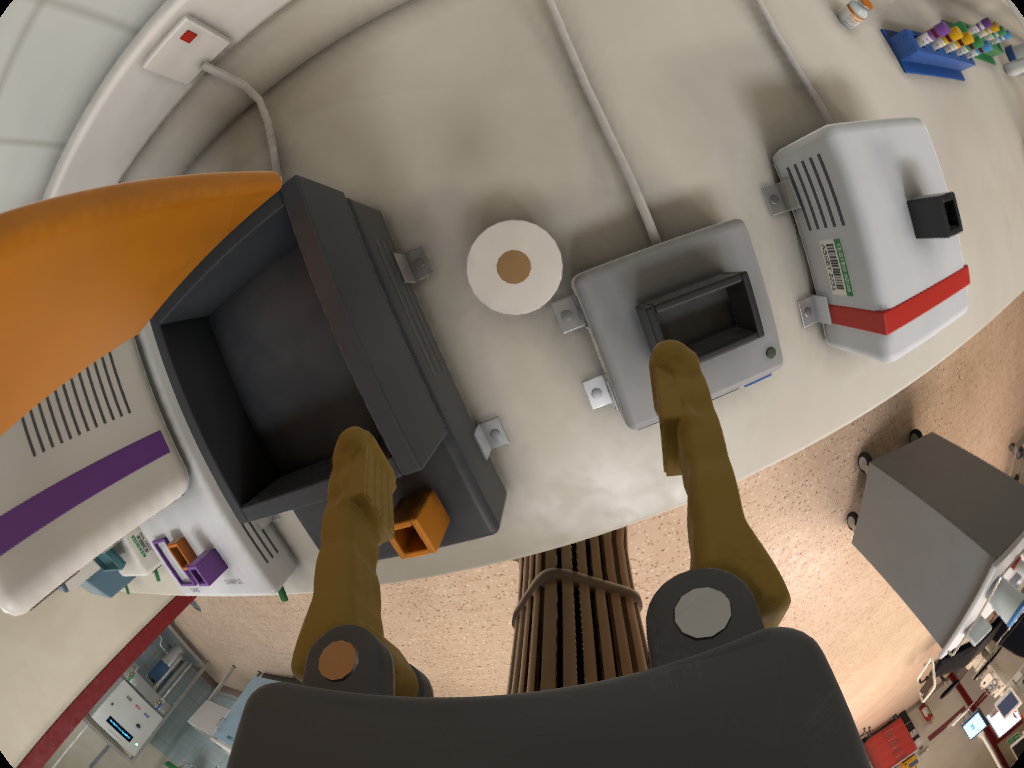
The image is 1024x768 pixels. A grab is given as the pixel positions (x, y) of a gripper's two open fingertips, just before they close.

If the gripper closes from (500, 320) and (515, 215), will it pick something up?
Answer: Yes

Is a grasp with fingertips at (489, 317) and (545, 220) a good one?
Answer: Yes

